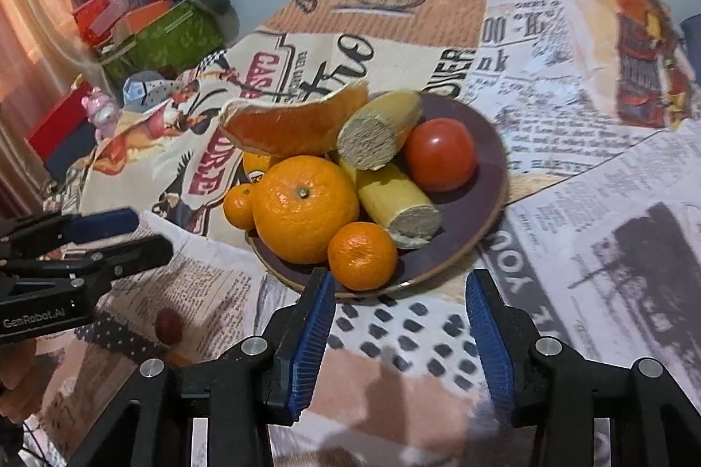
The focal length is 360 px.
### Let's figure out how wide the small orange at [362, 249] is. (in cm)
3.8 cm

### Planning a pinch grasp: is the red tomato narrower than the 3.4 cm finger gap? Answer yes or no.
no

